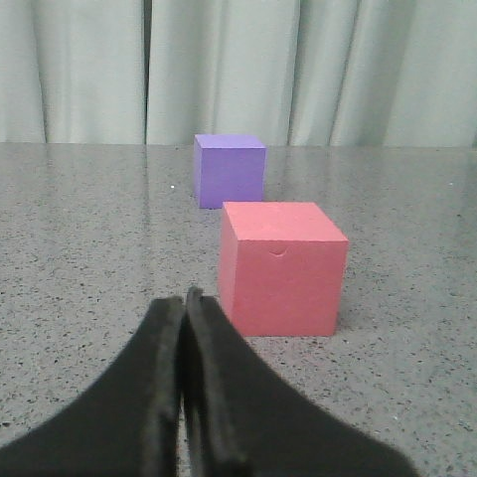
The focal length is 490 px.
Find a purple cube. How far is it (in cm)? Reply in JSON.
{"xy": [229, 159], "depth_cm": 45.4}
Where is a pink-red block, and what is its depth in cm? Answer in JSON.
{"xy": [282, 257], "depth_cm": 25.9}
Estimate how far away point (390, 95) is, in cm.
72.0
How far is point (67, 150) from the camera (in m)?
0.67
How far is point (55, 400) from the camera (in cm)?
22.6
